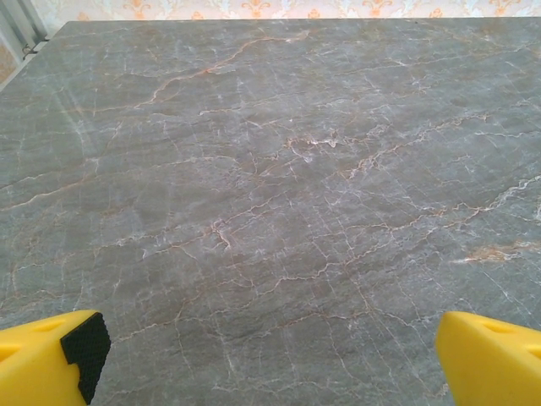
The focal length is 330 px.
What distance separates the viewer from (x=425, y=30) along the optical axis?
1.173ft

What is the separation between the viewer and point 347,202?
21.2 centimetres

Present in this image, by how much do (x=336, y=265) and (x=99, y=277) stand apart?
0.132m

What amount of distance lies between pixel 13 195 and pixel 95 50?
0.203 meters

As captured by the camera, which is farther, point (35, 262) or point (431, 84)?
point (431, 84)

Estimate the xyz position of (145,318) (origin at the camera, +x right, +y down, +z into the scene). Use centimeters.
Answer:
(-6.2, 5.8, 16.9)

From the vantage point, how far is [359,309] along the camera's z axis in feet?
0.553

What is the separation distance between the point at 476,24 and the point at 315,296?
14.65 inches

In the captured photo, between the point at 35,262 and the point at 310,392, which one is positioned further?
the point at 35,262

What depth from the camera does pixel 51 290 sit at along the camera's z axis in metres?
0.180

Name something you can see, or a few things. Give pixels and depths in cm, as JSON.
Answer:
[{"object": "marble bench", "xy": [270, 169], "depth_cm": 23.2}]

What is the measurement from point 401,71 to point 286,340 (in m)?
0.266

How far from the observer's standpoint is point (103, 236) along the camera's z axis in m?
0.201

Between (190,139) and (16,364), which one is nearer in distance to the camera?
(16,364)

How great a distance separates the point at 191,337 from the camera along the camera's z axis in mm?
162

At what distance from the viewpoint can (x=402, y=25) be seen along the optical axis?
366 millimetres

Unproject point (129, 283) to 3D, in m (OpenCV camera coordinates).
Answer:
(-0.075, 0.044, 0.181)

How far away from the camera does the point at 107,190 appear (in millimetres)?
225
